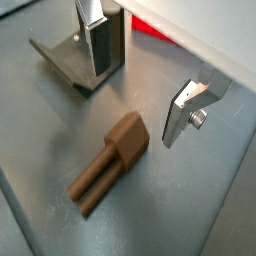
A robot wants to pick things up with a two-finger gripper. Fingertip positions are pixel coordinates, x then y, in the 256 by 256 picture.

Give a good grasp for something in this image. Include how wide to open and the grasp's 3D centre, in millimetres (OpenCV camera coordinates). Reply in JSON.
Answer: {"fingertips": [[90, 158], [141, 176]], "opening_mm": 63, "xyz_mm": [-12, 35, 186]}

